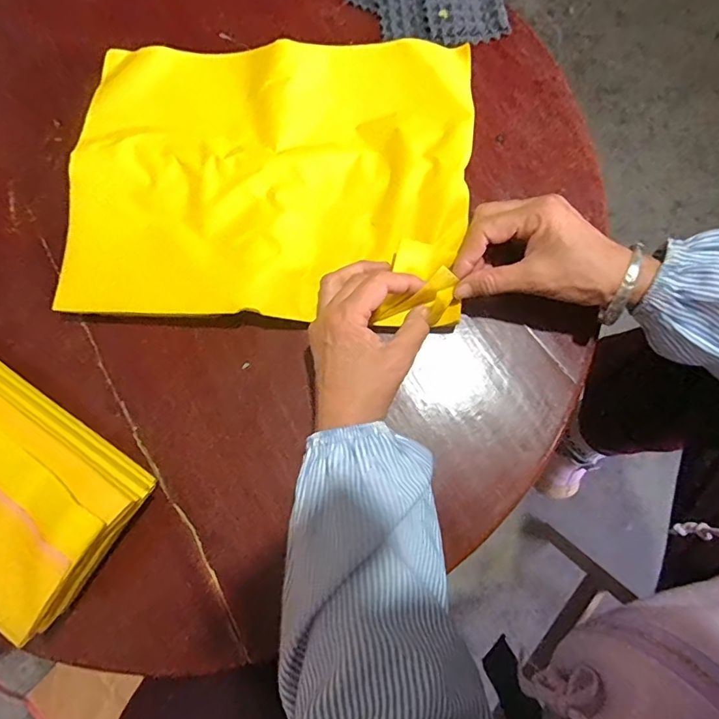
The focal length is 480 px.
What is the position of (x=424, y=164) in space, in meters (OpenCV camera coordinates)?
(0.056, -0.169, 0.409)

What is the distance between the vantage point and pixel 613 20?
1.061m

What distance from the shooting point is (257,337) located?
16.35 inches

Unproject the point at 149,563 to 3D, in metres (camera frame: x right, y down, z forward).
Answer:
(-0.165, 0.160, 0.381)

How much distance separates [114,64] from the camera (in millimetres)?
452

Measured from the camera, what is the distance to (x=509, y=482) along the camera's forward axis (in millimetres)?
384

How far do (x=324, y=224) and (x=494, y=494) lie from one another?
26.7 cm

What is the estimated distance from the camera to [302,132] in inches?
17.06

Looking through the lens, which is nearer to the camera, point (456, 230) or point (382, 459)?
point (382, 459)

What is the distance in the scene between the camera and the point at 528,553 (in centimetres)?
84.0

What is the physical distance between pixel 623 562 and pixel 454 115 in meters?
0.773

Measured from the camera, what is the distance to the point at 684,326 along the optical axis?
1.066 feet

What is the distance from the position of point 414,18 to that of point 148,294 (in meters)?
0.369

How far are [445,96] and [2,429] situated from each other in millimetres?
448

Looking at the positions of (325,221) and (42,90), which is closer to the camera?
(325,221)

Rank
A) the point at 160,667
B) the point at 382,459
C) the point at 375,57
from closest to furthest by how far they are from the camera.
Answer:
the point at 382,459 → the point at 160,667 → the point at 375,57

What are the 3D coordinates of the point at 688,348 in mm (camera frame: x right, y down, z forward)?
(230, -8, 331)

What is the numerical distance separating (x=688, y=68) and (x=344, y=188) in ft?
3.424

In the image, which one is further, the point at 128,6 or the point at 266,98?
the point at 128,6

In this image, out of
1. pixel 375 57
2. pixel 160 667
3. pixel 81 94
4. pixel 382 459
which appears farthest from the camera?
pixel 81 94

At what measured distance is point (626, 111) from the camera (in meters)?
0.998

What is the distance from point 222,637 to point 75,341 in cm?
27.8

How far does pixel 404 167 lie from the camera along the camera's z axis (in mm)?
415
